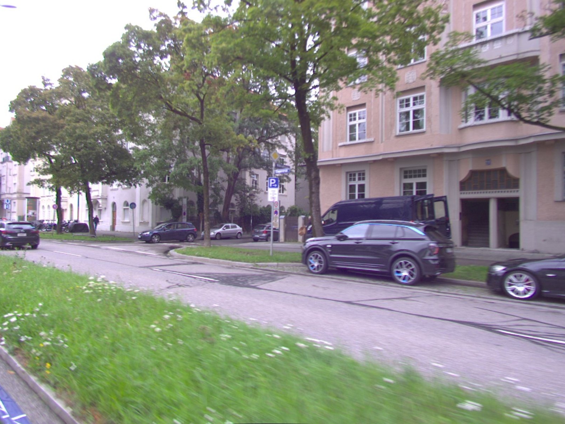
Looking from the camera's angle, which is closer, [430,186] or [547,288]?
[547,288]

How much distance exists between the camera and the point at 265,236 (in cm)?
2762

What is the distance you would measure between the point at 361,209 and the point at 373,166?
16.0ft

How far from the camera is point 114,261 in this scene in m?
13.5

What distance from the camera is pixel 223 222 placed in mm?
36296

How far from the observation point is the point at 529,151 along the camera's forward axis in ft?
52.1

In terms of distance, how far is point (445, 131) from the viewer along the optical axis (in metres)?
17.8

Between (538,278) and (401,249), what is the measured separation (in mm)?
2877

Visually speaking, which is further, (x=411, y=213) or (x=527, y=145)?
(x=527, y=145)

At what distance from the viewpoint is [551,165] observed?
15.3 metres

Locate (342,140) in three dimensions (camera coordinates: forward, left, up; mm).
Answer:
(21575, -3641, 4257)

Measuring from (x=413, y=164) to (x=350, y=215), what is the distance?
501cm

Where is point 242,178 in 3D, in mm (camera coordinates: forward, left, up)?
(42313, 4863, 3916)

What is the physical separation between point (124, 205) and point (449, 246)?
37400 mm

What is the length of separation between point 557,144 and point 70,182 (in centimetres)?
2914

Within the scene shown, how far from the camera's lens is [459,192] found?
17.7 meters

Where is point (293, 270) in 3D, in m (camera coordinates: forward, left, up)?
(12.10, -0.36, -1.95)

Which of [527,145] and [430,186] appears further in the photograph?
[430,186]

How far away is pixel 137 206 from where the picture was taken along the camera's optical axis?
3691cm

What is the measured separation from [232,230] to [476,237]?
775 inches

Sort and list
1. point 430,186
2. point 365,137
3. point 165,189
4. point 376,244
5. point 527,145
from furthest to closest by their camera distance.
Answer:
point 165,189 > point 365,137 > point 430,186 > point 527,145 > point 376,244

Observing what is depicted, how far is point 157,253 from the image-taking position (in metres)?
18.3

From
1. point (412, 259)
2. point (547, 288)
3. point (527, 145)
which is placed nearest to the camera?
point (547, 288)
